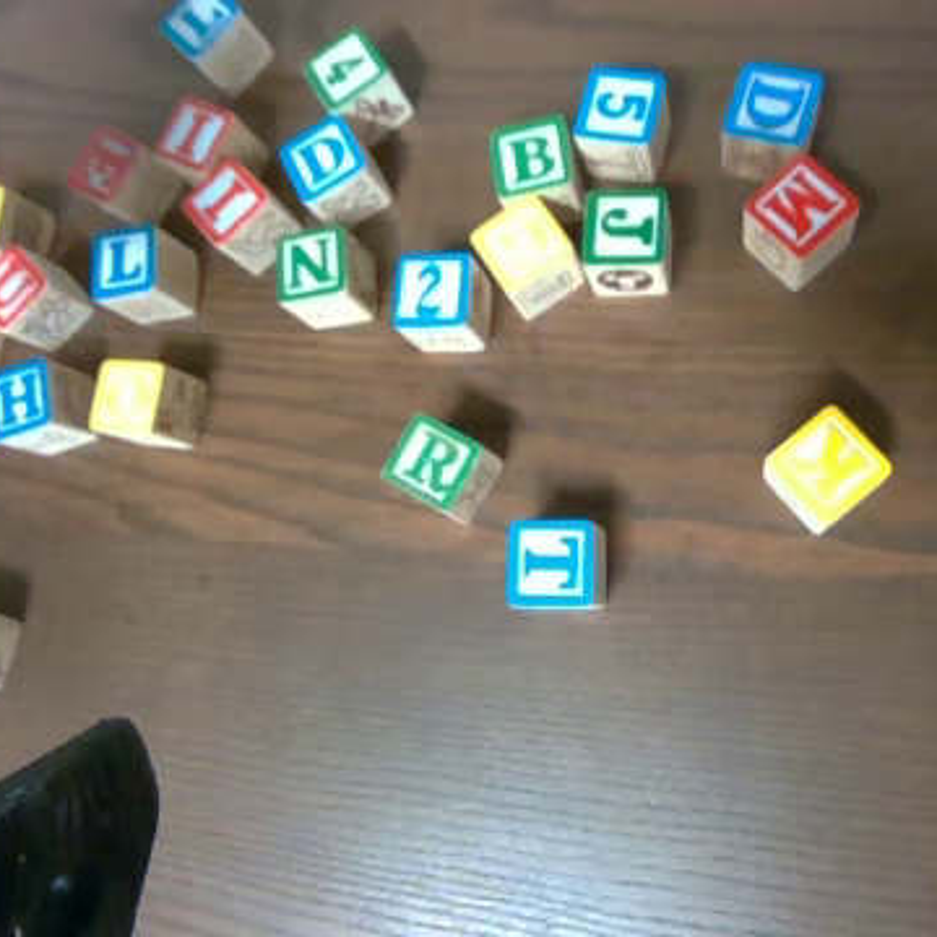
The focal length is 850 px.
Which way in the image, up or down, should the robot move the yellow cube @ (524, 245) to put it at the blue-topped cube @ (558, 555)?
Down
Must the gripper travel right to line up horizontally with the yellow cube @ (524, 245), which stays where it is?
No
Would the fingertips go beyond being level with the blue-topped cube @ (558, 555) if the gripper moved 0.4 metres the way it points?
Yes
